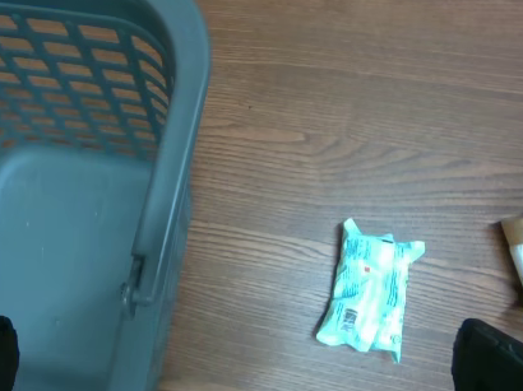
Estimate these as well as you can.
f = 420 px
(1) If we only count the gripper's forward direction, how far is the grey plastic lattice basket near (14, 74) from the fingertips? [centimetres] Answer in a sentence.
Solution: Ignoring sideways offset, the grey plastic lattice basket near (14, 74) is ahead of the fingertips along the gripper's axis by 25.7cm.
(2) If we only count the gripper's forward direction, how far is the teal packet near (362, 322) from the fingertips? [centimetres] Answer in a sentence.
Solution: Ignoring sideways offset, the teal packet near (362, 322) is ahead of the fingertips along the gripper's axis by 23.3cm.
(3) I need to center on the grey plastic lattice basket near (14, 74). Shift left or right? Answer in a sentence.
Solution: Relative to my fingers, the grey plastic lattice basket near (14, 74) is on my left.
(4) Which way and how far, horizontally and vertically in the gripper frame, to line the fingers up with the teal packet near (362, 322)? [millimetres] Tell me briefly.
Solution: Shift 128mm to the right and 214mm down.
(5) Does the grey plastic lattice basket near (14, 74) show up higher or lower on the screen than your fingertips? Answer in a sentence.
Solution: The grey plastic lattice basket near (14, 74) is higher in the photo.
